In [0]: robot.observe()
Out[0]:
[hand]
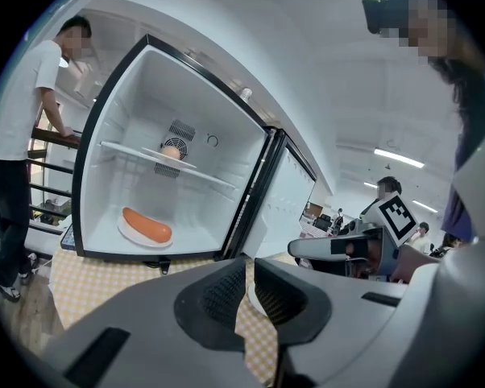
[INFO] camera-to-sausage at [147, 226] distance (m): 0.271
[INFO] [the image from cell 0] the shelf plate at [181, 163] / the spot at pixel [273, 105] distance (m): 1.680
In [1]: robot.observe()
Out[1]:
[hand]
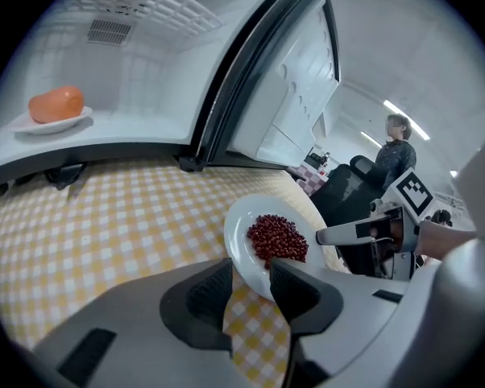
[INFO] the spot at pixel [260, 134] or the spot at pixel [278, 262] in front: spot at pixel [278, 262]
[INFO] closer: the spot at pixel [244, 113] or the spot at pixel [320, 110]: spot at pixel [244, 113]
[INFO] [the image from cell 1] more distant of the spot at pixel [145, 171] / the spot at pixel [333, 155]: spot at pixel [333, 155]
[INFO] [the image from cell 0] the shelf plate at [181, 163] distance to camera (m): 0.260
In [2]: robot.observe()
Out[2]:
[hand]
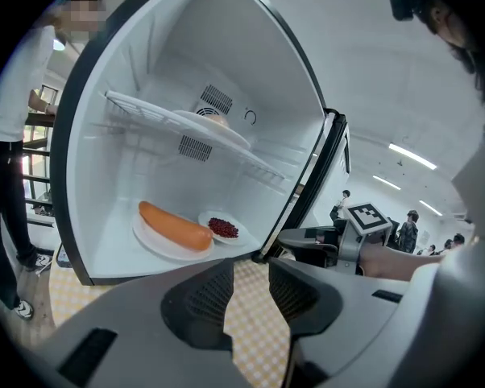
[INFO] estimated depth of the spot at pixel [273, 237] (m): 0.332
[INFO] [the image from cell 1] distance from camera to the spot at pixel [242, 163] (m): 0.261
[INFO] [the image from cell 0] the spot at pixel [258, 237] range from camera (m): 0.363
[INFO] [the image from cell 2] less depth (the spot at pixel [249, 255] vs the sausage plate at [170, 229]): sausage plate at [170, 229]
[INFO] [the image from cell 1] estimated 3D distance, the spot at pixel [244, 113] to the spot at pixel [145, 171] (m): 0.187
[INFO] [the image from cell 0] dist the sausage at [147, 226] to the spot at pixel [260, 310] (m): 0.365
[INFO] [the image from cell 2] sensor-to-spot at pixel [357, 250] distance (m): 0.111
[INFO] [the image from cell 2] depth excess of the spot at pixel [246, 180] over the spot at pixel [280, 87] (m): 0.184
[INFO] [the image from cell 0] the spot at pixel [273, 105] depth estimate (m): 1.397
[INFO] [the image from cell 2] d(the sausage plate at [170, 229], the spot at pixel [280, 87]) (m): 0.387
